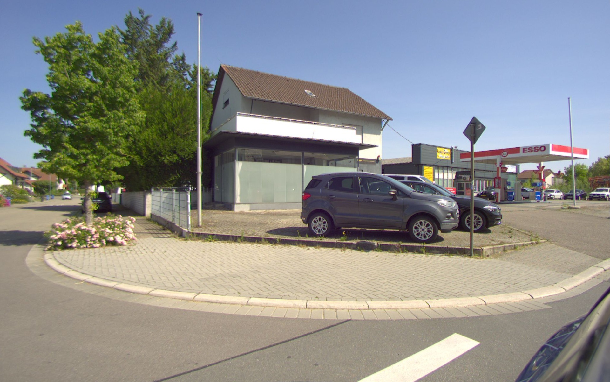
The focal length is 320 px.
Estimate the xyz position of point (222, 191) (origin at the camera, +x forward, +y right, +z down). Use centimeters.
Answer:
(2007, -499, 23)

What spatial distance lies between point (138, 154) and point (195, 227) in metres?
9.84

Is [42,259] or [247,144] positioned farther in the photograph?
[247,144]

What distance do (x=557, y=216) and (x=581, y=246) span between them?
8338 mm

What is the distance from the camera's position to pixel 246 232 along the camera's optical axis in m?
8.86

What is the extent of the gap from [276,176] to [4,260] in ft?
36.1

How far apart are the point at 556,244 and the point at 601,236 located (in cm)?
249

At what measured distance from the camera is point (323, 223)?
814cm

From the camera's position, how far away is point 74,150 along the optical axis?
8.23 m

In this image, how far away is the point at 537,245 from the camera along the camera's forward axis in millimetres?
7582

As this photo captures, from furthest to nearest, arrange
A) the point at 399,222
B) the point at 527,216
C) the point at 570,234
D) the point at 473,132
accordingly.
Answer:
the point at 527,216 > the point at 570,234 > the point at 399,222 > the point at 473,132

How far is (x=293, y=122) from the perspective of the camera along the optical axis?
17.0 m

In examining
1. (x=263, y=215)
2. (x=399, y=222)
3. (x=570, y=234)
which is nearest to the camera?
(x=399, y=222)

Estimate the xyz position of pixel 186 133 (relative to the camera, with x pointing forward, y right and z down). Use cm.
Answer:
(1791, -649, -294)

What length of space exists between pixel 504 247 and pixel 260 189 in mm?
11075

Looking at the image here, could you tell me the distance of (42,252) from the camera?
7.82m

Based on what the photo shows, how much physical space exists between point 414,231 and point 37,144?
403 inches

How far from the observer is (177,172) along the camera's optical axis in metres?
18.2

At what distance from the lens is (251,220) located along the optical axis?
11.6 meters

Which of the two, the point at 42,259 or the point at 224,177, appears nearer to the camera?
the point at 42,259

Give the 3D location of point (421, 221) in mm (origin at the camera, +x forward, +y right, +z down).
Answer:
(7591, 2908, 786)

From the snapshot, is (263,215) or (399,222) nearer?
(399,222)

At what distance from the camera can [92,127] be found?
8.29 meters
